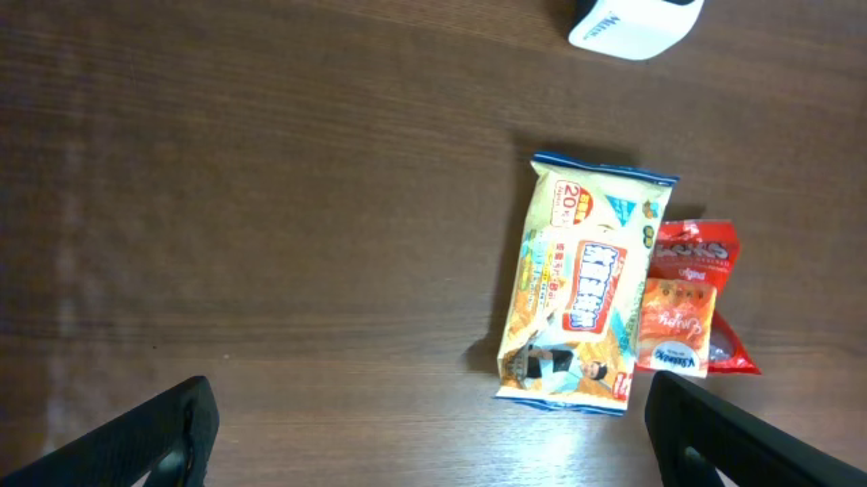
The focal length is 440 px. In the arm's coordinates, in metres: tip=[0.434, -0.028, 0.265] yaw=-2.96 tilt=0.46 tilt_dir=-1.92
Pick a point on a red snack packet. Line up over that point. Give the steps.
Red snack packet: at (696, 252)
Spot straight below the gripper: (352, 262)
Offset right in the image ~ 0.318 m
Offset up in the image ~ 0.010 m
Image right, in the arm's axes = (cos(yaw), sin(yaw)) = (cos(-2.96), sin(-2.96)) = (-0.984, -0.181)
Image up, in the arm's axes = (-sin(yaw), cos(yaw)) = (0.181, -0.984)
Move = offset right * image right + offset up * image up = 0.318 * (-0.984, -0.181) + 0.010 * (0.181, -0.984) = (-0.311, -0.067) m
Target = tip + move = (0.434, -0.028) + (-0.311, -0.067) = (0.123, -0.095) m
Distance to move = sqrt((-0.311)**2 + (-0.067)**2) = 0.318 m
Lined up before the move (within 0.02 m)? 0.318 >= 0.02, so no
